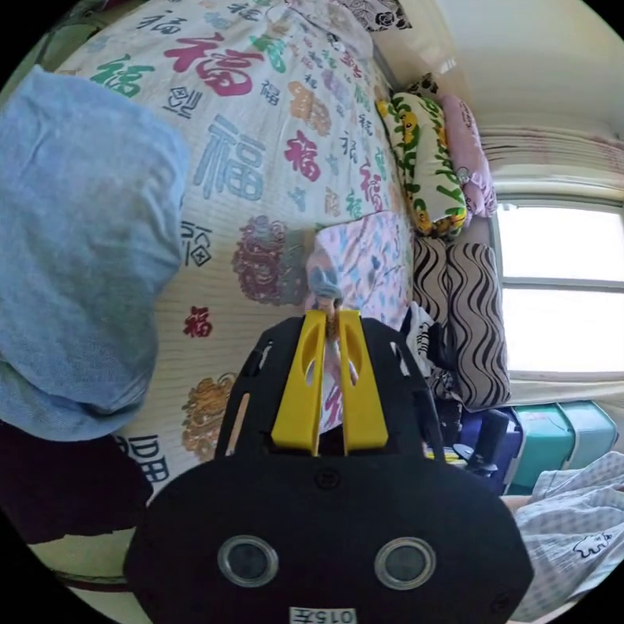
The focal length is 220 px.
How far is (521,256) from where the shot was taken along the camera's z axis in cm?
105.2

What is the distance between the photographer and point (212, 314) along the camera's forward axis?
279mm

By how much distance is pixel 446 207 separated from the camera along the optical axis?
821 millimetres

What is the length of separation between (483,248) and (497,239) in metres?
0.335

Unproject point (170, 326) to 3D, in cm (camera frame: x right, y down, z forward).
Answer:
(-16.9, 1.9, 23.6)

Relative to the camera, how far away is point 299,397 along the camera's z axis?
7.6cm

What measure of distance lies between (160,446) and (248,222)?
13.06 inches

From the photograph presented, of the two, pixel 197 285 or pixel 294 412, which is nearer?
pixel 294 412

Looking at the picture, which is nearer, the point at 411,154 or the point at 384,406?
the point at 384,406

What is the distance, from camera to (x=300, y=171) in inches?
15.37

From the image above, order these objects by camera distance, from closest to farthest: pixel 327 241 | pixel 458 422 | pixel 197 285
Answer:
pixel 197 285 → pixel 327 241 → pixel 458 422

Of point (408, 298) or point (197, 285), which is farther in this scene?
point (408, 298)

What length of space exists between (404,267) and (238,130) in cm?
86.5

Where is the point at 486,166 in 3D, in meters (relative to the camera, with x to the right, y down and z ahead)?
(0.872, -0.745, 0.743)

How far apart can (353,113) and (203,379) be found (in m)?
0.840

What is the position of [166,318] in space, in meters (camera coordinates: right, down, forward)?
(-0.173, 0.008, 0.231)

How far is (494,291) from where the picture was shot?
0.913 m

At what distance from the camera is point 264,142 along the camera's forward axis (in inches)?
12.47

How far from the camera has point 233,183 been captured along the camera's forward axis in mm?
285

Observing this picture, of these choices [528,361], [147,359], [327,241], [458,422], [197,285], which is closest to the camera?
[147,359]

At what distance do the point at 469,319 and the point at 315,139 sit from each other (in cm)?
105.3

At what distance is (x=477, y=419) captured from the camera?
798 mm

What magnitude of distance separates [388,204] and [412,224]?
412 millimetres
